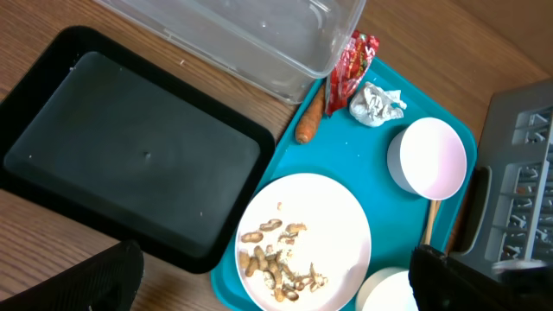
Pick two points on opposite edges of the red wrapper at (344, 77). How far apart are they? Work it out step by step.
Real size ≈ 13.0 cm
Edge pixels: (325, 112), (369, 36)
Size in pixels = √((369 − 325)² + (112 − 36)²) = 88 px
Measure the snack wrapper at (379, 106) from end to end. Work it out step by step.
Real size ≈ 7.6 cm
Edge pixels: (351, 99), (402, 113)
Size in pixels = √((402 − 351)² + (113 − 99)²) = 53 px
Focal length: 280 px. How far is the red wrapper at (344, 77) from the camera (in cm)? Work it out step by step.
Distance = focal length × real size ÷ size in pixels = 280 × 13.0 ÷ 88 = 41.4 cm
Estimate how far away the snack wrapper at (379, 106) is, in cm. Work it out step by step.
Distance = focal length × real size ÷ size in pixels = 280 × 7.6 ÷ 53 = 40.2 cm
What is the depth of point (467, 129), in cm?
46.9
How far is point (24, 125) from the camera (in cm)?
30.8
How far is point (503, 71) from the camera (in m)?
0.541
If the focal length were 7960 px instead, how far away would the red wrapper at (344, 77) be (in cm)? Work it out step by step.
Distance = focal length × real size ÷ size in pixels = 7960 × 13.0 ÷ 88 = 1175.9 cm
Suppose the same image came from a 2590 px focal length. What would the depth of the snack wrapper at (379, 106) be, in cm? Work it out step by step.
Distance = focal length × real size ÷ size in pixels = 2590 × 7.6 ÷ 53 = 371.4 cm
